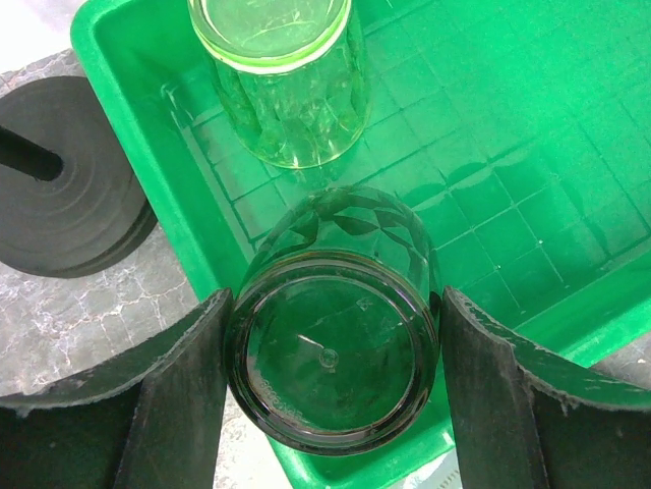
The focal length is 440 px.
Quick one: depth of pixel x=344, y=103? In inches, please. around 8.1in
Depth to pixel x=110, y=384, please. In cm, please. around 7.6cm
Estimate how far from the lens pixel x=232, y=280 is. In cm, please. around 19.6cm
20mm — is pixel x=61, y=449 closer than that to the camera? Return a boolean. false
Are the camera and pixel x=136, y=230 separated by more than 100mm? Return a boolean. true
